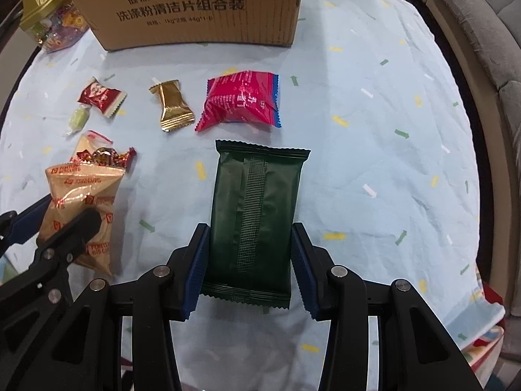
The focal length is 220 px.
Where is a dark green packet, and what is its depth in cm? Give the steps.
Pixel: (257, 179)
Edge pixels: (211, 218), (291, 228)
Size in the image = √((291 − 211)² + (228 − 218)²) = 81 px
Actual size ≈ 4.3 cm
Depth = focal length × actual size / size in the image = 220 × 4.3 / 81 = 11.7 cm
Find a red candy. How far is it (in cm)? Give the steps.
Pixel: (245, 95)
Edge pixels: (205, 101), (277, 98)
Size in the image = √((277 − 205)² + (101 − 98)²) = 72 px
Actual size ≈ 5.5 cm
Depth = focal length × actual size / size in the image = 220 × 5.5 / 72 = 16.8 cm
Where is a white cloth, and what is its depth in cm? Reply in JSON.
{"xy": [388, 189], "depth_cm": 16.3}
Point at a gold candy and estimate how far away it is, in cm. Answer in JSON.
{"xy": [176, 115], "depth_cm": 17.9}
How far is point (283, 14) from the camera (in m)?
0.165
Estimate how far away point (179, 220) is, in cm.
16.4
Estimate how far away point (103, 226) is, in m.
0.123
